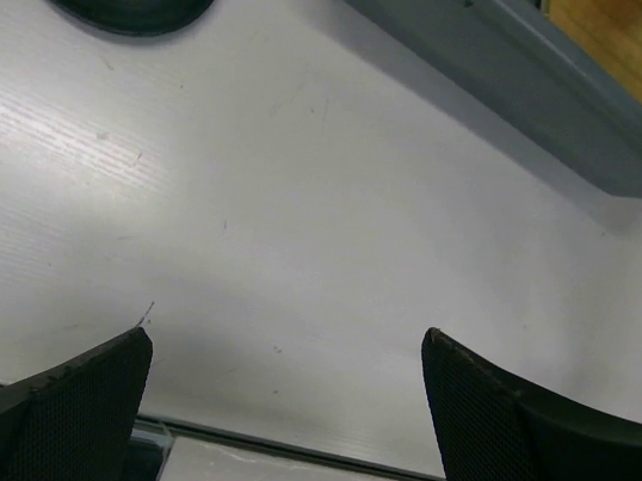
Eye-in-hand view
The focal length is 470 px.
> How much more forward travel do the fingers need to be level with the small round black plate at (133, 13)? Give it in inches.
Close to 10.7 inches.
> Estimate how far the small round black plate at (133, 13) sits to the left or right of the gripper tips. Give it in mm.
Should be 116 millimetres to the left.
